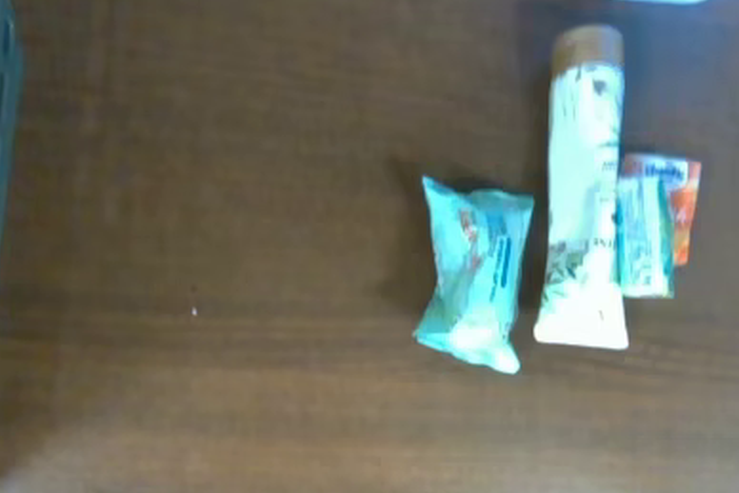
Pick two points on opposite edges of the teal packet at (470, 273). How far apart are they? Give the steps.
True size: about 11.3 cm
Edge pixels: (463, 361), (478, 190)
Size in the image = sqrt((478 - 463)^2 + (361 - 190)^2) = 172 px
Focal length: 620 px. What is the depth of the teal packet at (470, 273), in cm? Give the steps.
Distance from the camera = focal length * true size / size in the image = 620 * 11.3 / 172 = 40.7 cm
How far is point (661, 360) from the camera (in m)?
0.454
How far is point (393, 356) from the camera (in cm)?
42.6
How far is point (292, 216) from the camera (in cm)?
42.0
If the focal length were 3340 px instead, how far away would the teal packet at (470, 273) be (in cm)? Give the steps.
Distance from the camera = focal length * true size / size in the image = 3340 * 11.3 / 172 = 219.4 cm
